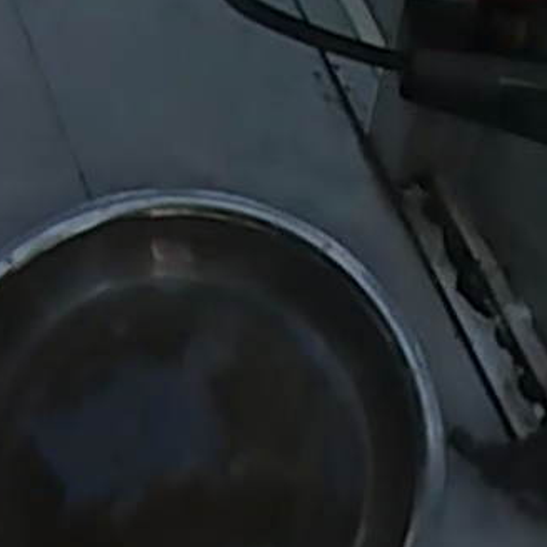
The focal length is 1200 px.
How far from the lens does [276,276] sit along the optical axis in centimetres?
81.1

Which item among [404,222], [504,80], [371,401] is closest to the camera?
[504,80]

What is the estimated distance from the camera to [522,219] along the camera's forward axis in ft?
2.893

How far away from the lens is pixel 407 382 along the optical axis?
0.793 meters

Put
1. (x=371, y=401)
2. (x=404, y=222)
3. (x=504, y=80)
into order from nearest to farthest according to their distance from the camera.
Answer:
(x=504, y=80) → (x=371, y=401) → (x=404, y=222)

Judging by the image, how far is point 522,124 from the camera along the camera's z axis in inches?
11.52

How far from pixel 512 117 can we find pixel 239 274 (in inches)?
20.89

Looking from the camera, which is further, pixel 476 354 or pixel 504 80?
pixel 476 354

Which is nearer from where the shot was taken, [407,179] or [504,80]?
[504,80]

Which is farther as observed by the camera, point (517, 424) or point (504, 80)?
point (517, 424)

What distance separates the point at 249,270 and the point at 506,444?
0.211 metres

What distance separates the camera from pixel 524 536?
82.5cm

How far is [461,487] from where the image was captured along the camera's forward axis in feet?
2.733

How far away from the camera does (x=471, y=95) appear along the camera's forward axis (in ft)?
0.947

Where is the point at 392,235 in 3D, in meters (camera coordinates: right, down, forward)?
(0.089, -0.028, 0.903)

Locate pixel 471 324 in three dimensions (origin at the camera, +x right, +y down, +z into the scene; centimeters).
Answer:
(14.2, 3.6, 88.0)

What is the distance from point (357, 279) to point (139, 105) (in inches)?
21.36

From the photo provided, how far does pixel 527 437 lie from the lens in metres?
0.835

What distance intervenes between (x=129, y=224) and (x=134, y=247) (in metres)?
0.018

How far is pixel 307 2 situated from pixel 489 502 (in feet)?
1.320

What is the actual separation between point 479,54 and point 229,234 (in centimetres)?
52.2

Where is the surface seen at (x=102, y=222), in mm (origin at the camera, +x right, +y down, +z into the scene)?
(-115, -34, 801)

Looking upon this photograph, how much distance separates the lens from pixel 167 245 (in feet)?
2.634
